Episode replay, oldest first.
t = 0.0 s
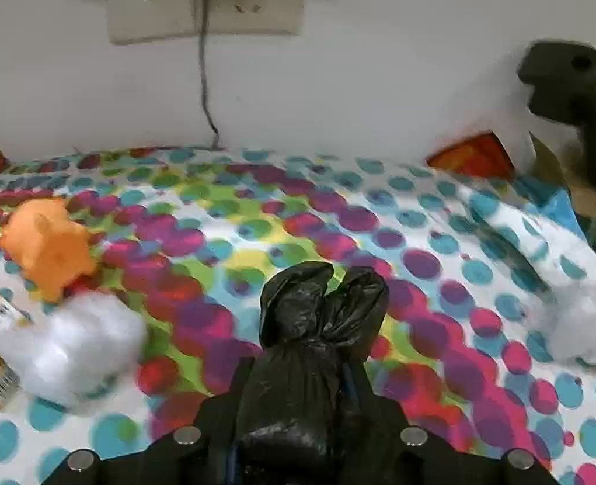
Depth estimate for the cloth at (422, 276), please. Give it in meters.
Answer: Around 0.217 m
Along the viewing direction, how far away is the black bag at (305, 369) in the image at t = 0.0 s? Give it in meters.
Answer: Around 0.093 m
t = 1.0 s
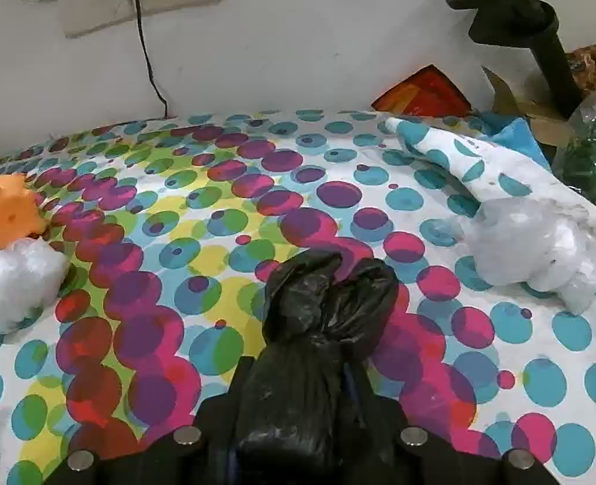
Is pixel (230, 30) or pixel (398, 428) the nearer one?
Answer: Pixel (398, 428)
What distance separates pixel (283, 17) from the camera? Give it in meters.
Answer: Around 0.271 m
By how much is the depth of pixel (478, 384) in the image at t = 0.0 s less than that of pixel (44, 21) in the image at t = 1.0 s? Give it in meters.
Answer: 0.093 m
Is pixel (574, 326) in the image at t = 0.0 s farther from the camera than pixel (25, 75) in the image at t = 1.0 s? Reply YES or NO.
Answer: NO
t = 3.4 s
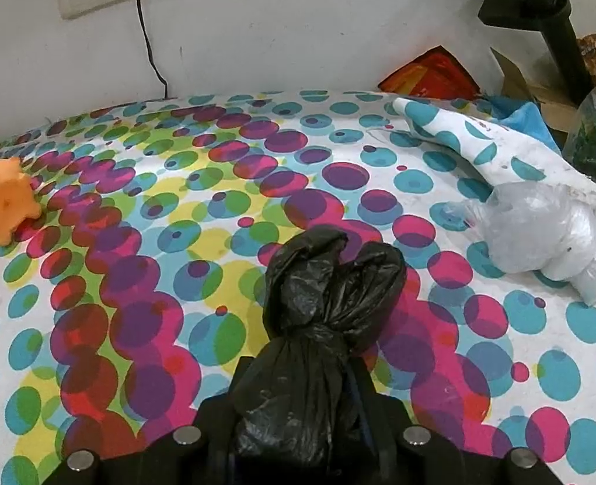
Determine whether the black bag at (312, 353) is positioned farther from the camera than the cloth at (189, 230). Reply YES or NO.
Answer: NO
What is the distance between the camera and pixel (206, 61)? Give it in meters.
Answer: Around 0.299 m
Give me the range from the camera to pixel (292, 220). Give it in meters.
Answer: Around 0.187 m
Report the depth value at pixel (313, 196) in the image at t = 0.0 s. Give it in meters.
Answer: Around 0.279 m
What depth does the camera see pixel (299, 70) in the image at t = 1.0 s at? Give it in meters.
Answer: Around 0.306 m
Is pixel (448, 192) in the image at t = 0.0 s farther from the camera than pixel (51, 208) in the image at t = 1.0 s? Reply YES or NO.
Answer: YES
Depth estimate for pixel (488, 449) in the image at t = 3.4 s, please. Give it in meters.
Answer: Around 0.099 m
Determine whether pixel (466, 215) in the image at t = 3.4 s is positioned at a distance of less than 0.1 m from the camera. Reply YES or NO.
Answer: NO
